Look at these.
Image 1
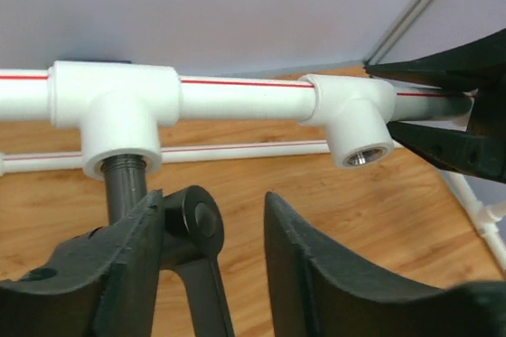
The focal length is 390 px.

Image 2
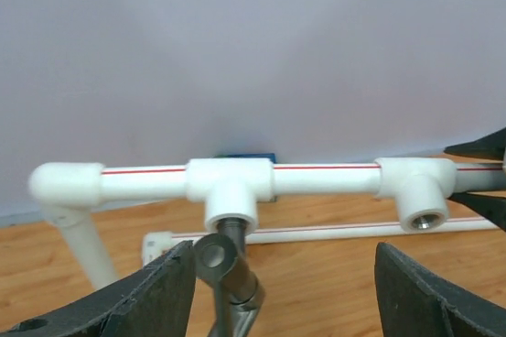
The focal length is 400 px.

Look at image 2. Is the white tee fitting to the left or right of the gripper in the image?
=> Right
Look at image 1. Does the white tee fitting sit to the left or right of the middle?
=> Right
